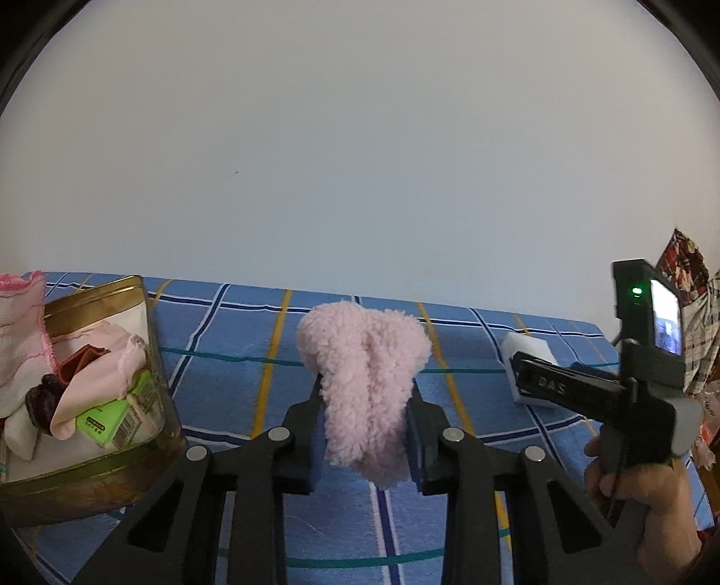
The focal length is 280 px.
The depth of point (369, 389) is four inches.
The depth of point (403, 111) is nine inches.
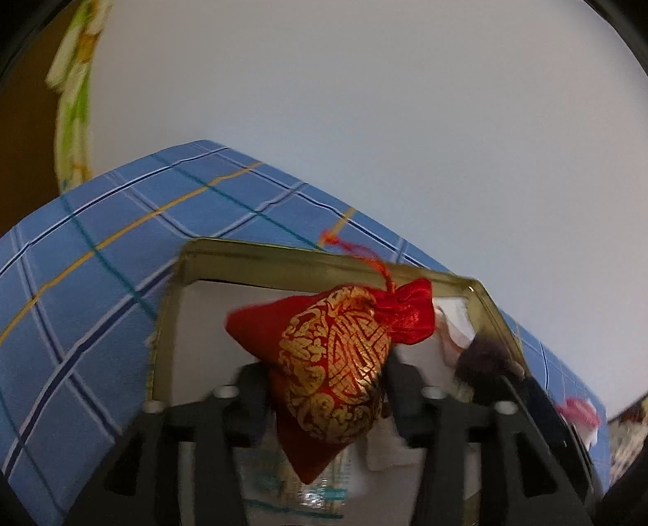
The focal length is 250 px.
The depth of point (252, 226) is ten inches.
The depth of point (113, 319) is five inches.
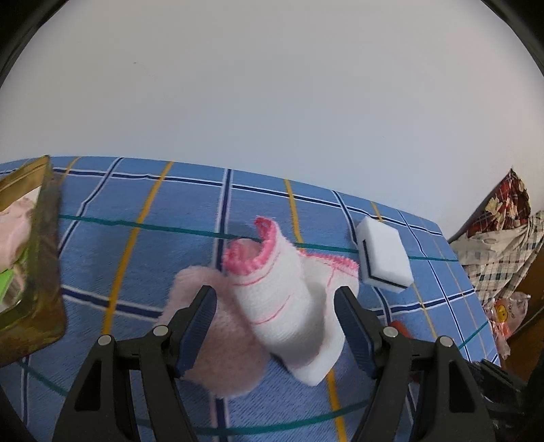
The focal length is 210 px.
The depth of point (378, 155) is eleven inches.
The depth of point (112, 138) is eight inches.
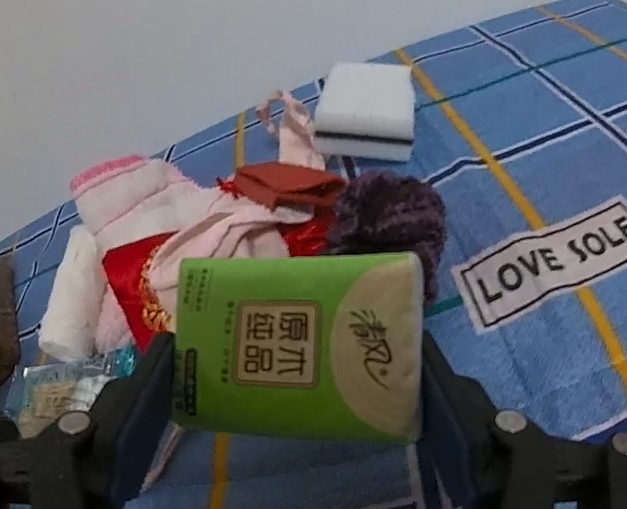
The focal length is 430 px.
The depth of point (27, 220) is seventeen inches.
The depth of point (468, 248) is seven inches.
